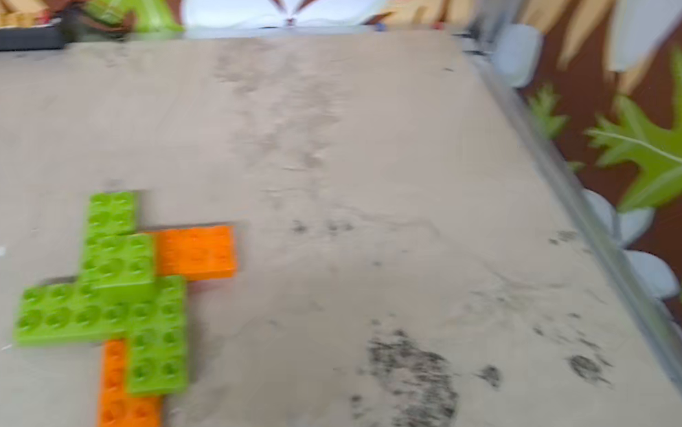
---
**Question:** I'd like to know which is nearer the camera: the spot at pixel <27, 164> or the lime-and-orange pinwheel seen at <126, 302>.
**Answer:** lime-and-orange pinwheel seen at <126, 302>

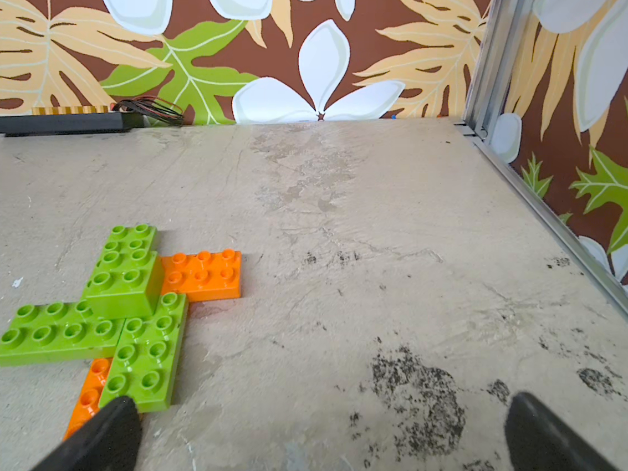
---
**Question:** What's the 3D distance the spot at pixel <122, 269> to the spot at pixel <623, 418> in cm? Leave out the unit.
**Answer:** 29.1

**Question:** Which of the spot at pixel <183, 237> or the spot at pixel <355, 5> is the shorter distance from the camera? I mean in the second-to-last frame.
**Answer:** spot at pixel <183, 237>

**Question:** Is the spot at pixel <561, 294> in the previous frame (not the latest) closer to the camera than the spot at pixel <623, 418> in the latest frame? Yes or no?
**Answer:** No.

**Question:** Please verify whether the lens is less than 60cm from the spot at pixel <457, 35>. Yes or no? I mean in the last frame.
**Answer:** Yes.

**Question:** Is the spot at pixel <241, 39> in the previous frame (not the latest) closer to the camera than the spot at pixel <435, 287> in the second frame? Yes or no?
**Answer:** No.

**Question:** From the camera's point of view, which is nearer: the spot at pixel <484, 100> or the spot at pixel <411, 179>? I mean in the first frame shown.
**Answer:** spot at pixel <411, 179>

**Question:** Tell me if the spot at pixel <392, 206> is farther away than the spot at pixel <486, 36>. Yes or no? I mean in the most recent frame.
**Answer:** No.

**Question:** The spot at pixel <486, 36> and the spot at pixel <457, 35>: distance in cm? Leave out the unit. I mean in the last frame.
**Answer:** 3.6

